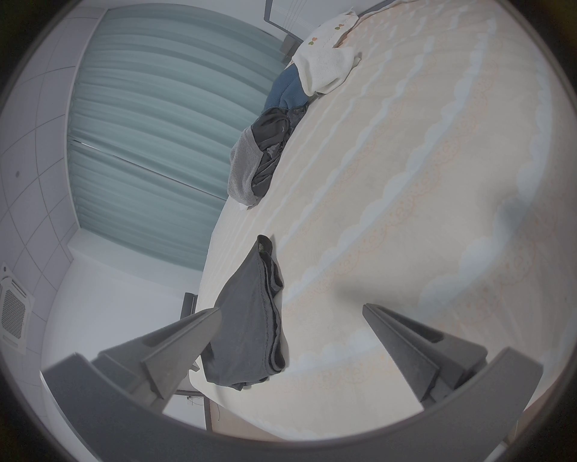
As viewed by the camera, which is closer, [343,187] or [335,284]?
[335,284]

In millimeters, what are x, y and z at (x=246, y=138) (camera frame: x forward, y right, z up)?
(362, -108, 240)

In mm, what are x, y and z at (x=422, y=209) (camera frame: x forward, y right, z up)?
(83, 89, 15)

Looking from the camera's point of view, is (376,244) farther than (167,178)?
No

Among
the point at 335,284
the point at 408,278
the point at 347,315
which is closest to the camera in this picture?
the point at 408,278

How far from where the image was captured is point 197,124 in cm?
117.0

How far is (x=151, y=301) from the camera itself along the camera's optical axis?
194.5 cm

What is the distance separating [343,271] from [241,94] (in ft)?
5.390

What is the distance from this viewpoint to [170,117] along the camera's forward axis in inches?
41.03

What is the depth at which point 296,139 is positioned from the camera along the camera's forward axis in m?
0.334

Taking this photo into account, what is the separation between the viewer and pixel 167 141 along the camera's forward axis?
46.69 inches

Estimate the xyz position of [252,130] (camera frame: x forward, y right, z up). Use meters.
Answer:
(0.361, -0.093, 0.263)

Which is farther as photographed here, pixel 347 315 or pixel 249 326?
pixel 249 326

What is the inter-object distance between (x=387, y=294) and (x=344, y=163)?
14.4 centimetres

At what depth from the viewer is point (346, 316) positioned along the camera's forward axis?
0.105m

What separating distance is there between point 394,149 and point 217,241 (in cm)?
101.3

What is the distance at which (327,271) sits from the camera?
139 millimetres

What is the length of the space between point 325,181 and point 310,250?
0.285 ft

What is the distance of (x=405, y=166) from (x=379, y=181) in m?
0.025

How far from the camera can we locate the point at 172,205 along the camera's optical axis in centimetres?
165.7

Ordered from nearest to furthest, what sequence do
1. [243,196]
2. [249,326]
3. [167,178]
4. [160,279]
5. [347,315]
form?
1. [347,315]
2. [249,326]
3. [243,196]
4. [167,178]
5. [160,279]

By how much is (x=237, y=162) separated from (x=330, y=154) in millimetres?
262

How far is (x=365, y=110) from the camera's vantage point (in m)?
0.156
